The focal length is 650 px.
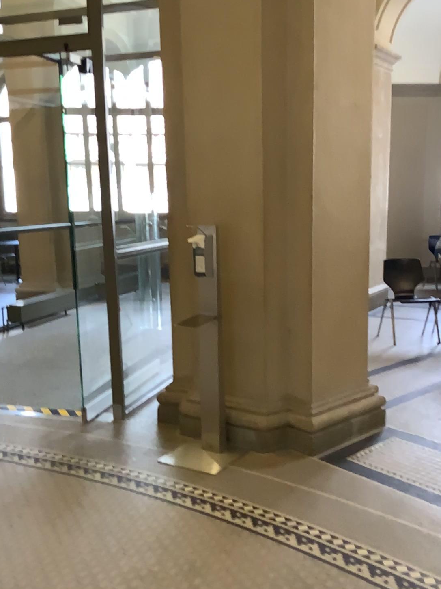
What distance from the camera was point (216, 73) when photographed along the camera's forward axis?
12.2 feet

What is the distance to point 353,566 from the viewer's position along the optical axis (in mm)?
2602

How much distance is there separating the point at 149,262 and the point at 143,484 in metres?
1.65

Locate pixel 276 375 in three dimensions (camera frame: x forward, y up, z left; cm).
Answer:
(386, -48, -34)

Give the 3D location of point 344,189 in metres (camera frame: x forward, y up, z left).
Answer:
(3.76, 0.61, -0.72)

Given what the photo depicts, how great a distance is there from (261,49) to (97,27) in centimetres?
114

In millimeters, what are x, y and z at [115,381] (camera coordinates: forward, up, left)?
(4359, -582, 702)

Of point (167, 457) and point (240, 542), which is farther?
point (167, 457)

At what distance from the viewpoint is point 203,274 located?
3647 mm

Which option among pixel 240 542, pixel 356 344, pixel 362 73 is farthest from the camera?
pixel 356 344

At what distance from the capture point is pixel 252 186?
145 inches

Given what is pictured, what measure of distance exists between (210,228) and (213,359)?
747 millimetres

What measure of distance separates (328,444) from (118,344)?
1.55m

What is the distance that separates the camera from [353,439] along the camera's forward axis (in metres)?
3.94

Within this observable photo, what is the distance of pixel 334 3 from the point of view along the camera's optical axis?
358 cm

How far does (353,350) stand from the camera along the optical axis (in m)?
4.01

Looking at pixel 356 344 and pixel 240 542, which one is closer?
pixel 240 542

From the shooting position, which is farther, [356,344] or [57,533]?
[356,344]

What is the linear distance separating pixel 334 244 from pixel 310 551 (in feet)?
5.87

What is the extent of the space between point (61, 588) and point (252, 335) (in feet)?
5.82

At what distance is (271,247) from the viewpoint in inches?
148

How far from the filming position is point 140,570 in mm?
2645

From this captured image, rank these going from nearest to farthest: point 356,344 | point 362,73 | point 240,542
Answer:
point 240,542, point 362,73, point 356,344
